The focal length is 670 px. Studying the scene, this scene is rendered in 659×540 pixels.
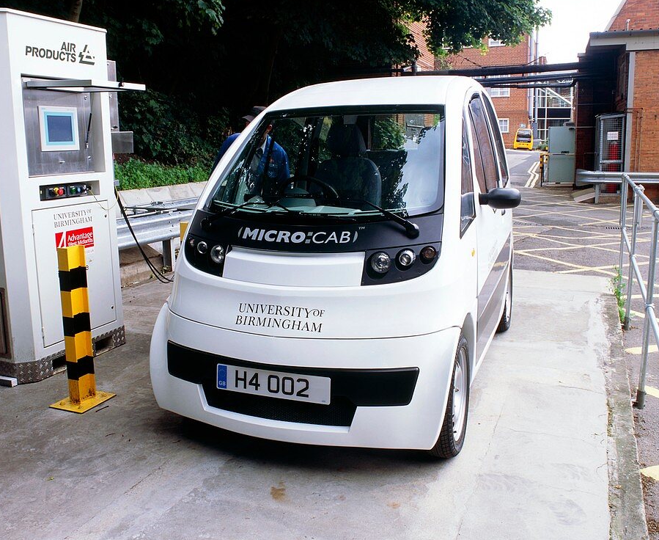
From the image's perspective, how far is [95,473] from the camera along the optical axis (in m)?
3.49

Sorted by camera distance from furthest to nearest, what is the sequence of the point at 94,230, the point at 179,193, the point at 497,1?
the point at 497,1, the point at 179,193, the point at 94,230

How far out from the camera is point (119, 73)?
49.0 ft

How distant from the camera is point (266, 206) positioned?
3.86 metres

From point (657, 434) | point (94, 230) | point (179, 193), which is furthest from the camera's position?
point (179, 193)

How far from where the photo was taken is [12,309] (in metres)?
4.56

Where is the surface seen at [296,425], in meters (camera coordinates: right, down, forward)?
(-0.16, 0.77, 3.36)

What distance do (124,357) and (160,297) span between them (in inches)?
81.6

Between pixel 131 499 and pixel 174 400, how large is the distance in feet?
1.89

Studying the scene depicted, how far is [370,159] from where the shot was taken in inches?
156

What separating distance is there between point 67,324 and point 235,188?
1.35 metres

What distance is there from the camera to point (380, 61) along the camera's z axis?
66.5 ft

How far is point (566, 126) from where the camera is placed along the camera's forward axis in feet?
77.1

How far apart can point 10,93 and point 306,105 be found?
6.34 ft

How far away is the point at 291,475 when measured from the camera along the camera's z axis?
11.4 feet

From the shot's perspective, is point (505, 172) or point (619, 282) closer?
point (505, 172)

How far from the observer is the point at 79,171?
503 centimetres

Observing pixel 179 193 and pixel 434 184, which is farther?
pixel 179 193

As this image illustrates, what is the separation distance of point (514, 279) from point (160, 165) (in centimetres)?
847

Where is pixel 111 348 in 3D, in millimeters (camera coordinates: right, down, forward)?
(-1753, 631, 5427)

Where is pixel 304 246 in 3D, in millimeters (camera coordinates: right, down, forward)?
(-129, -120, 3482)

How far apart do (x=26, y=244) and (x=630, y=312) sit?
5423mm

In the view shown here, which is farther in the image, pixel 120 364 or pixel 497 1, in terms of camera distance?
pixel 497 1
